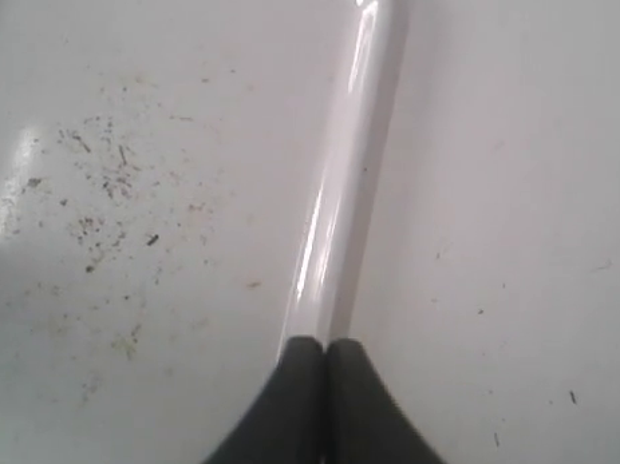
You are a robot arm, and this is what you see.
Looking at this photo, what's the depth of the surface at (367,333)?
~26.6 cm

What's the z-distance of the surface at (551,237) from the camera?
~26.9 cm

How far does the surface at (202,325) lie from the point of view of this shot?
~26.8 cm

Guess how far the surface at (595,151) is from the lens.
~27.4 cm

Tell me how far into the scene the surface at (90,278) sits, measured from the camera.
~27.2 cm

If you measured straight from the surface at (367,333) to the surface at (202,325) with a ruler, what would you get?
~6.6 cm

